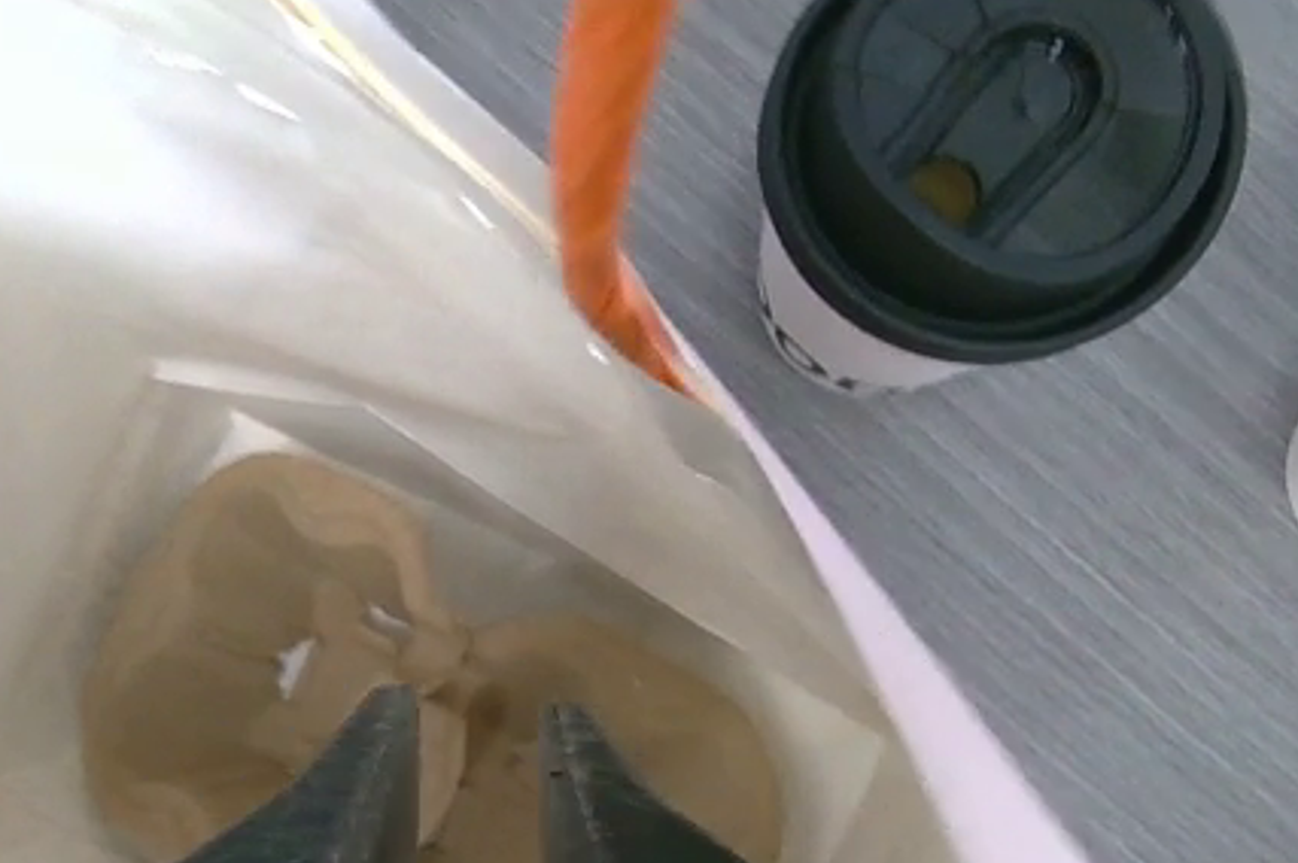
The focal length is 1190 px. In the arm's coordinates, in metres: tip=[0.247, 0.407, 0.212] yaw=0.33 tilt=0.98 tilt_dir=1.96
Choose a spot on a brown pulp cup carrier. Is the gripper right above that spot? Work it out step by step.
Brown pulp cup carrier: pixel (284, 600)
Where the gripper would land: (537, 717)
Offset right in the image ≈ -0.071 m
Offset up in the image ≈ 0.032 m
Image right, in the arm's axes = (cos(yaw), sin(yaw)) = (cos(0.33), sin(0.33)) = (0.946, 0.324)
Image up, in the arm's axes = (-sin(yaw), cos(yaw)) = (-0.324, 0.946)
Move = offset right × image right + offset up × image up = -0.071 × (0.946, 0.324) + 0.032 × (-0.324, 0.946) = (-0.078, 0.007) m
Target = tip + move = (0.247, 0.407) + (-0.078, 0.007) = (0.169, 0.414) m
Distance to move = √((-0.078)² + 0.007²) = 0.078 m
Lined up (within 0.02 m)? 0.078 ≥ 0.02, so no
